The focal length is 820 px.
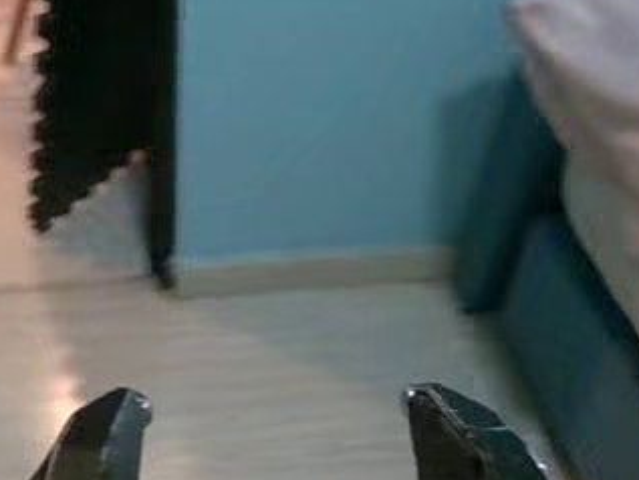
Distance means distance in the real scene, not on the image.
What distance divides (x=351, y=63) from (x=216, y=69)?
16.2 centimetres

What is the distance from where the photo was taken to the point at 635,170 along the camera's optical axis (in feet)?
2.487

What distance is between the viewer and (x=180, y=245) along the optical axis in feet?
3.767

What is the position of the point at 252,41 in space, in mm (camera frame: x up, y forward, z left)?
(226, 957, 78)

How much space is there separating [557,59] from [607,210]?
171 mm

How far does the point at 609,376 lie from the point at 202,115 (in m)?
0.549

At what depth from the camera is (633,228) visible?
0.790 m

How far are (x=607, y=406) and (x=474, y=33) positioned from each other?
1.489 feet

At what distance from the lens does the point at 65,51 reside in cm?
103.2

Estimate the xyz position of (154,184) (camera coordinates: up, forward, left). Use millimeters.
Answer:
(72, 1080, 218)

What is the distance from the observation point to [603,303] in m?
0.946

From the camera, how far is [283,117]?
1.039 m

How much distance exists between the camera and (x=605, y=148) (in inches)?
31.55

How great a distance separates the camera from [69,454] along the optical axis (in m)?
0.084

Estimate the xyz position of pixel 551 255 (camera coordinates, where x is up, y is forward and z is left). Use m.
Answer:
(-0.020, 1.032, -0.274)

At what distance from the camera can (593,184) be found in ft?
3.020

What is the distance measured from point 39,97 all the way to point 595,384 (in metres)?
0.770
